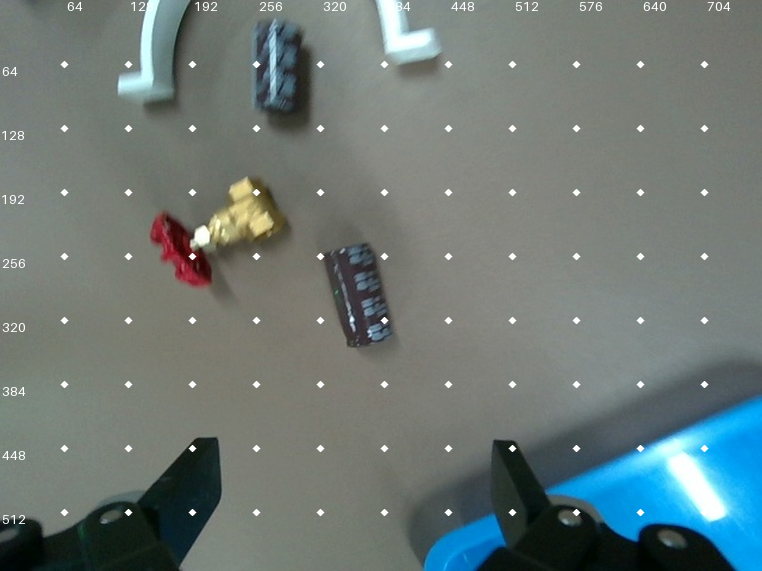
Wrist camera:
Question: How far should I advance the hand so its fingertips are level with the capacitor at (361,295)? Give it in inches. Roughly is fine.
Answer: Something like 5 inches.

